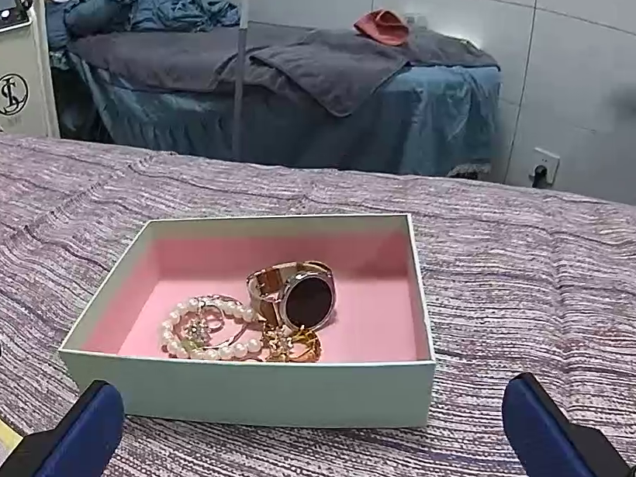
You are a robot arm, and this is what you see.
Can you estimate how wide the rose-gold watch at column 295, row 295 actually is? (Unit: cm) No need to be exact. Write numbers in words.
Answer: Five centimetres
